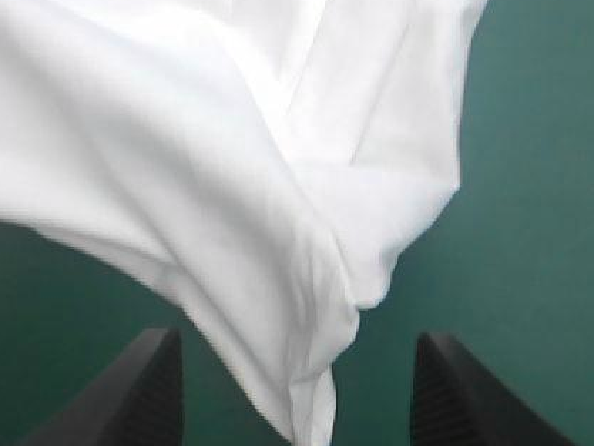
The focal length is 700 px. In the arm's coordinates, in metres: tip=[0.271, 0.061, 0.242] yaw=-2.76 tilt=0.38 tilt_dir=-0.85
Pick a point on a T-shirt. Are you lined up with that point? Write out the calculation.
T-shirt: at (121, 74)
Spot straight below the gripper: (336, 294)
Gap right in the picture ≈ -0.077 m
Gap up in the picture ≈ 0.073 m
Picture right, in the arm's axes = (cos(yaw), sin(yaw)) = (cos(-2.76), sin(-2.76)) = (-0.928, -0.372)
Picture up, in the arm's axes = (-sin(yaw), cos(yaw)) = (0.372, -0.928)
Move = gap right * picture right + gap up * picture up = -0.077 * (-0.928, -0.372) + 0.073 * (0.372, -0.928) = (0.099, -0.039) m
Target = tip + move = (0.271, 0.061) + (0.099, -0.039) = (0.370, 0.022) m
Length of the move = sqrt(0.099^2 + (-0.039)^2) = 0.106 m
Lined up (within 0.02 m)? 0.106 >= 0.02, so no
